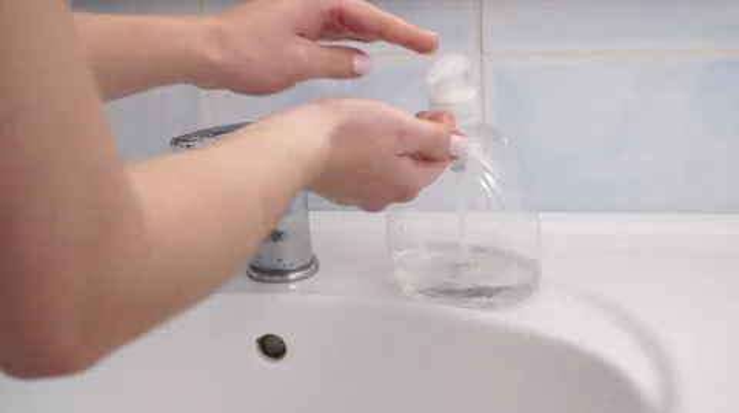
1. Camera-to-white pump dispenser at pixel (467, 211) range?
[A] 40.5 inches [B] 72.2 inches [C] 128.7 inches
A
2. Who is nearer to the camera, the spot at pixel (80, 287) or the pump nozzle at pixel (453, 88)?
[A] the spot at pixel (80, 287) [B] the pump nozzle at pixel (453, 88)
A
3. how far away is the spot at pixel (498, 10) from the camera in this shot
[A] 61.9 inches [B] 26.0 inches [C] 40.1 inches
C
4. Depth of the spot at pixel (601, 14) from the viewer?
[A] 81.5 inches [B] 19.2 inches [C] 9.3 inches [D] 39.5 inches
D
